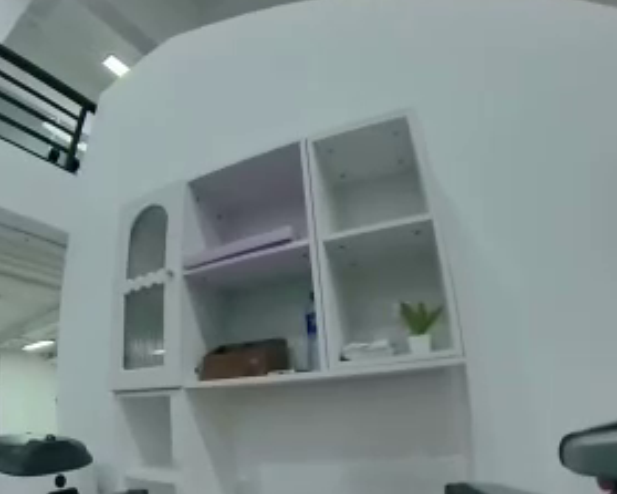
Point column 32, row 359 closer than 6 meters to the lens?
yep

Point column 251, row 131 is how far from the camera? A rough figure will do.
roughly 1.5 meters

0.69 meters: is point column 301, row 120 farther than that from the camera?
yep

